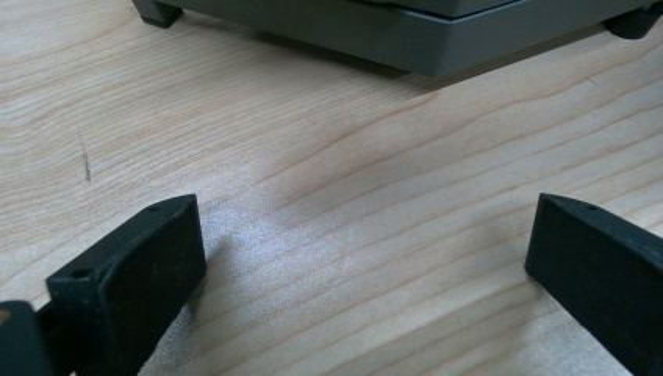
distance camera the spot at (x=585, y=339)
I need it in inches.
2.6 in, roughly.
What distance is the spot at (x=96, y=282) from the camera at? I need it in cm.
4.0 cm, roughly.
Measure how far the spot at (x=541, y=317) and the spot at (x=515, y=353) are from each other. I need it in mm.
Around 10 mm.
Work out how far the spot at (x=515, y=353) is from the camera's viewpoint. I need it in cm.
Estimated at 7.1 cm.
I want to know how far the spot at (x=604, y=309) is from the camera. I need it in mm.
Roughly 53 mm from the viewpoint.
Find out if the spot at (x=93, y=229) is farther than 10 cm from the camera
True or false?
False
